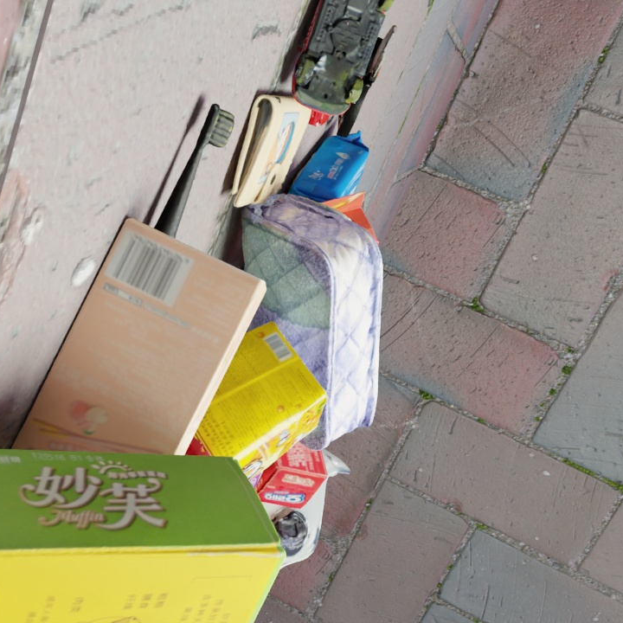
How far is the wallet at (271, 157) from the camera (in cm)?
61.6
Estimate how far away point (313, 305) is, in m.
0.631
